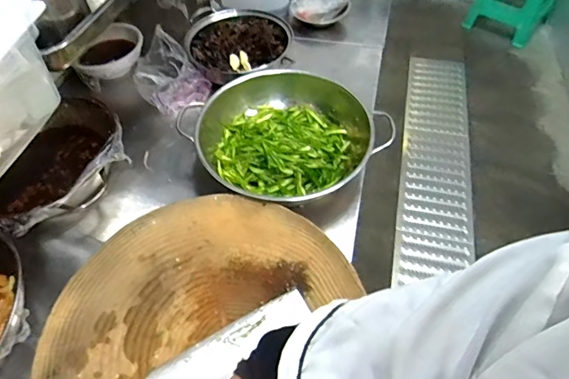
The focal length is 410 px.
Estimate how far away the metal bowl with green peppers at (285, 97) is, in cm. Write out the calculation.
Endpoints: (175, 129), (395, 129)
Actual span ~ 44.7 cm
Span in pixels = 395 - 175 = 220 px
Distance = focal length * actual span / span in pixels = 410 * 44.7 / 220 = 83.3 cm
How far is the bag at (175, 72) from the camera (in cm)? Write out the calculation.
Endpoints: (154, 30), (208, 97)
Actual span ~ 20.1 cm
Span in pixels = sqrt((208 - 154)**2 + (97 - 30)**2) = 86 px
Distance = focal length * actual span / span in pixels = 410 * 20.1 / 86 = 95.8 cm
